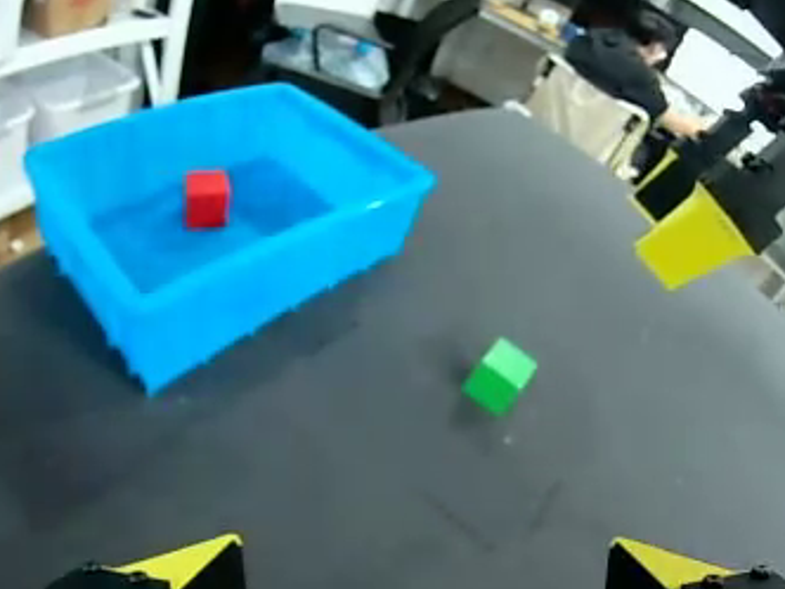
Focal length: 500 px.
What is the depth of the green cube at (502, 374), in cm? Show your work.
True span ≈ 4.1 cm
Edge pixels: (481, 403), (521, 350)
Span in pixels = √((521 - 481)² + (403 - 350)²) = 66 px
Depth = focal length × true span / span in pixels = 500 × 4.1 / 66 = 31.1 cm
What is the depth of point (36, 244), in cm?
106.4
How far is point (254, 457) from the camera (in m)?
0.23
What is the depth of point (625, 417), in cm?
35.7
